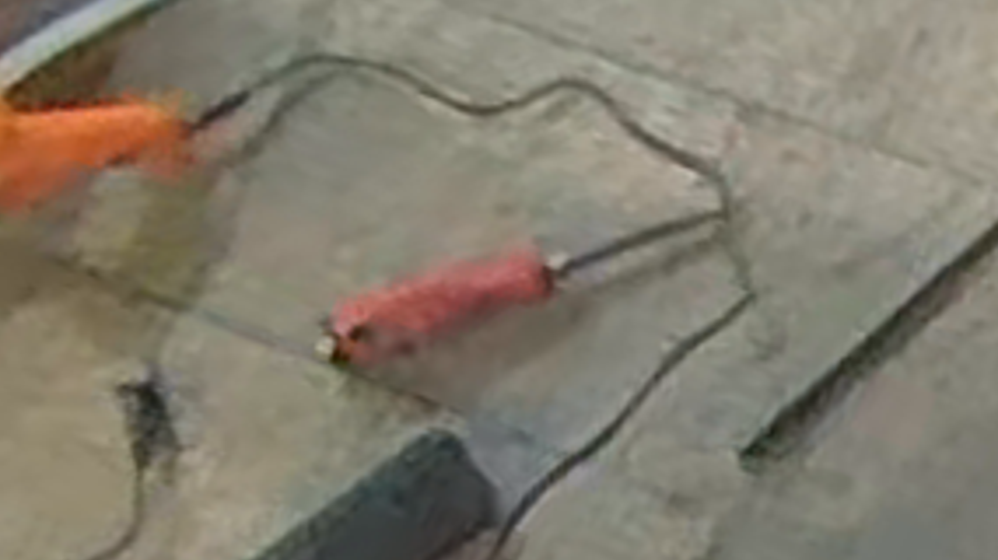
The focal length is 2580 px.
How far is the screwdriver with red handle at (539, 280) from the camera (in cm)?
125.0
